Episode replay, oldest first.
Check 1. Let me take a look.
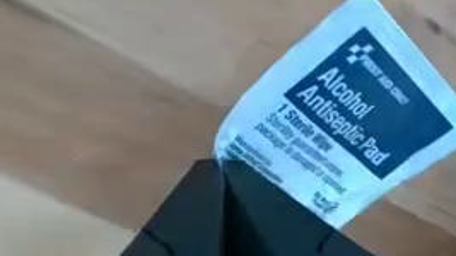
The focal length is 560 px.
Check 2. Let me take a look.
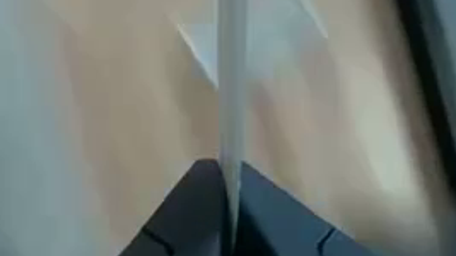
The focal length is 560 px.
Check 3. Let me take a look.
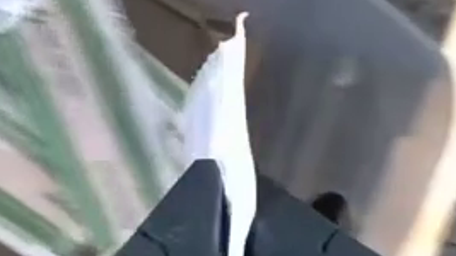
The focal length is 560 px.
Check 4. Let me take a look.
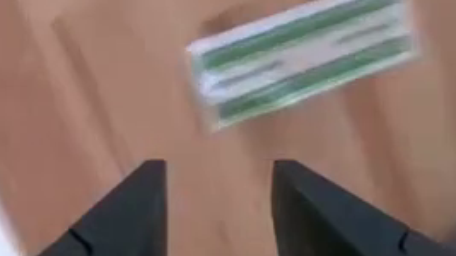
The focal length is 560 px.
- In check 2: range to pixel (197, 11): 0.292 metres.
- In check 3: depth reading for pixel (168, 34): 0.174 metres.
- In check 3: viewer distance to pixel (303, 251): 0.072 metres.
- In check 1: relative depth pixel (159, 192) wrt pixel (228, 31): 0.021 metres.
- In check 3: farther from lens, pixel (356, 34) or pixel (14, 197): Pixel (356, 34).
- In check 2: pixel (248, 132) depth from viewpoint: 0.301 metres.
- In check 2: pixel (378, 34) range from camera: 0.372 metres.
